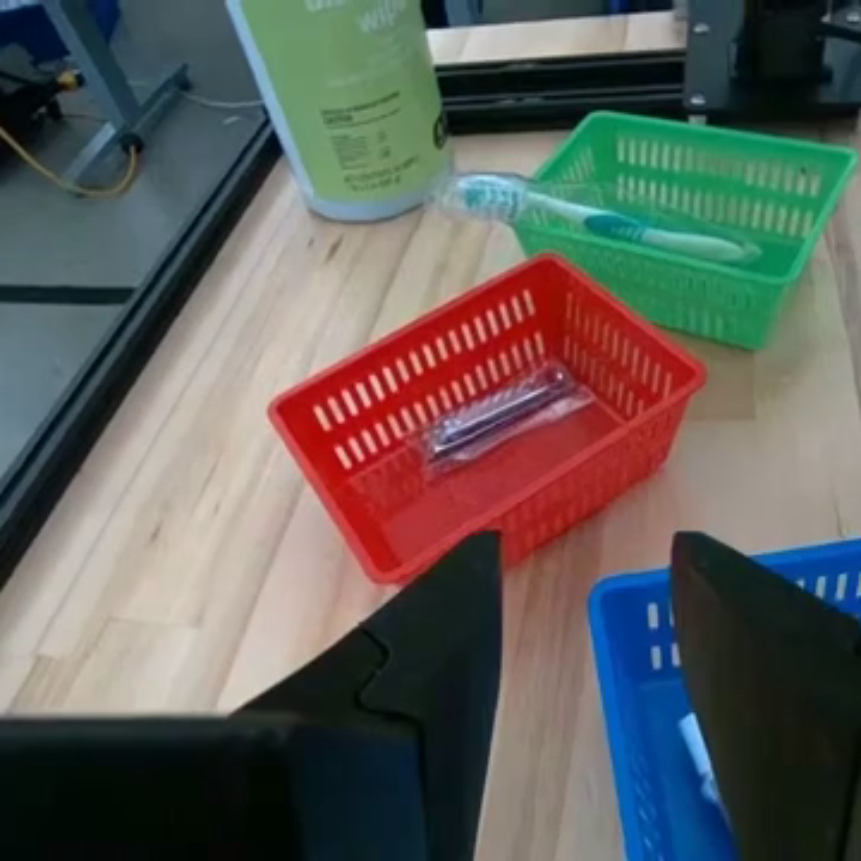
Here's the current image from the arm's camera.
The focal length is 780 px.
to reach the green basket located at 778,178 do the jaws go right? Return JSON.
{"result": true}
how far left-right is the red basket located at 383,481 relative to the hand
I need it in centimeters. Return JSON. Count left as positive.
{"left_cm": 7.5}
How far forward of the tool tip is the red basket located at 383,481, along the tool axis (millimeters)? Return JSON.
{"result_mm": 235}
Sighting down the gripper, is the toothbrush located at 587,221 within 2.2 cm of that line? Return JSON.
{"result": false}
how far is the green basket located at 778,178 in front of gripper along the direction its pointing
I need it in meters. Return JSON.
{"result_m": 0.340}
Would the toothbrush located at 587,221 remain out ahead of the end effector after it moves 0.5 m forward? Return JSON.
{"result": false}
